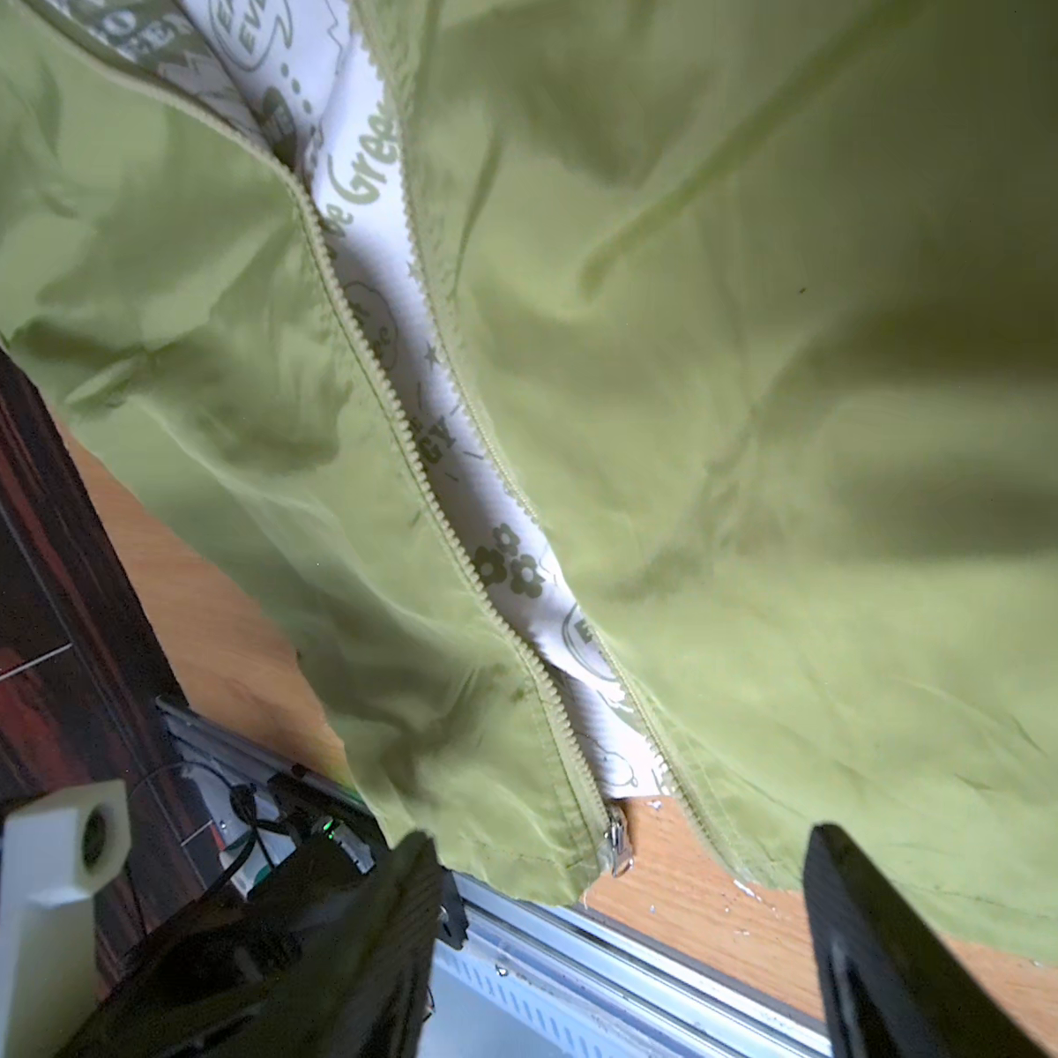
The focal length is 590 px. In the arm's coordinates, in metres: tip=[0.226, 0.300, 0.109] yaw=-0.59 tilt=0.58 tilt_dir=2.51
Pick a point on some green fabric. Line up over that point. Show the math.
Green fabric: at (936, 317)
Where the gripper would land: (762, 628)
Offset right in the image ≈ 0.023 m
Offset up in the image ≈ 0.070 m
Image right, in the arm's axes = (cos(yaw), sin(yaw)) = (cos(-0.59), sin(-0.59)) = (0.831, -0.556)
Image up, in the arm's axes = (-sin(yaw), cos(yaw)) = (0.556, 0.831)
Move = offset right × image right + offset up × image up = 0.023 × (0.831, -0.556) + 0.070 × (0.556, 0.831) = (0.058, 0.045) m
Target = tip + move = (0.226, 0.300) + (0.058, 0.045) = (0.284, 0.345) m
Distance to move = √(0.058² + 0.045²) = 0.073 m
Lined up to begin with (within 0.02 m)? 0.073 ≥ 0.02, so no
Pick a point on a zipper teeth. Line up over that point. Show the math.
Zipper teeth: at (125, 78)
Where the gripper would land: (762, 628)
Offset right in the image ≈ -0.236 m
Offset up in the image ≈ 0.127 m
Image right, in the arm's axes = (cos(yaw), sin(yaw)) = (cos(-0.59), sin(-0.59)) = (0.831, -0.556)
Image up, in the arm's axes = (-sin(yaw), cos(yaw)) = (0.556, 0.831)
Move = offset right × image right + offset up × image up = -0.236 × (0.831, -0.556) + 0.127 × (0.556, 0.831) = (-0.126, 0.237) m
Target = tip + move = (0.226, 0.300) + (-0.126, 0.237) = (0.100, 0.537) m
Distance to move = √((-0.126)² + 0.237²) = 0.268 m
Lined up to begin with (within 0.02 m)? 0.268 ≥ 0.02, so no
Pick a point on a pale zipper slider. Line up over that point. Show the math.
Pale zipper slider: at (619, 850)
Where the gripper would land: (762, 628)
Offset right in the image ≈ -0.057 m
Offset up in the image ≈ -0.144 m
Image right, in the arm's axes = (cos(yaw), sin(yaw)) = (cos(-0.59), sin(-0.59)) = (0.831, -0.556)
Image up, in the arm's axes = (-sin(yaw), cos(yaw)) = (0.556, 0.831)
Move = offset right × image right + offset up × image up = -0.057 × (0.831, -0.556) + (-0.144) × (0.556, 0.831) = (-0.127, -0.088) m
Target = tip + move = (0.226, 0.300) + (-0.127, -0.088) = (0.099, 0.212) m
Distance to move = √((-0.127)² + (-0.088)²) = 0.155 m
Lined up to begin with (within 0.02 m)? 0.155 ≥ 0.02, so no
